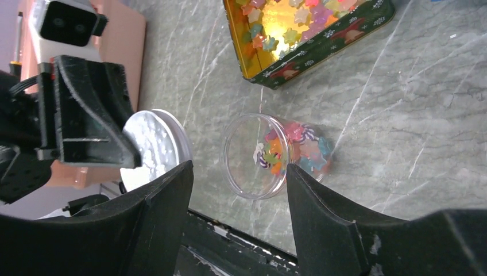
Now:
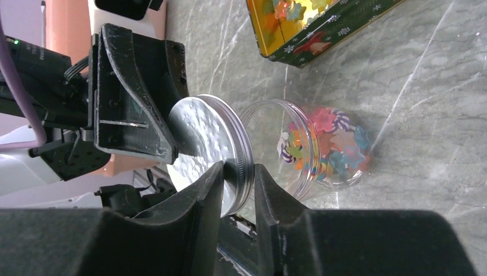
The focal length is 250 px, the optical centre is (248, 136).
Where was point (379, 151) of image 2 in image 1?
[337, 157]
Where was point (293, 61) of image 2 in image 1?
[269, 83]
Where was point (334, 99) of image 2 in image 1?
[302, 116]
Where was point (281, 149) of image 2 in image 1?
[258, 157]
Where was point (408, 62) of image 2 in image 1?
[356, 89]
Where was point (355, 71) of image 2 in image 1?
[318, 93]
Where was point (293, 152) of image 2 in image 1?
[269, 159]
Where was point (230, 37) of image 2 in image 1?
[210, 59]
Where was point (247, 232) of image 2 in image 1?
[224, 234]
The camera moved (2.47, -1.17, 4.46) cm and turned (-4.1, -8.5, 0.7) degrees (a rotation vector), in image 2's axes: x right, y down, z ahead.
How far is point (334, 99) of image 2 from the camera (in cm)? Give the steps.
Same point in image 1: (302, 116)
Lens distortion: small
Corrected for the turn = (302, 116) rotated by (4.1, 8.5, -0.7) degrees = (343, 96)
Parallax in x = 343 − 334 = 9 px, too small to triangulate
Depth by eye ≈ 25.5 cm
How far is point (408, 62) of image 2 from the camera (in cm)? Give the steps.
Same point in image 1: (356, 89)
Lens distortion: small
Corrected for the turn = (356, 89) rotated by (4.1, 8.5, -0.7) degrees = (405, 64)
Parallax in x = 405 − 408 = -3 px, too small to triangulate
Depth by eye ≈ 20.4 cm
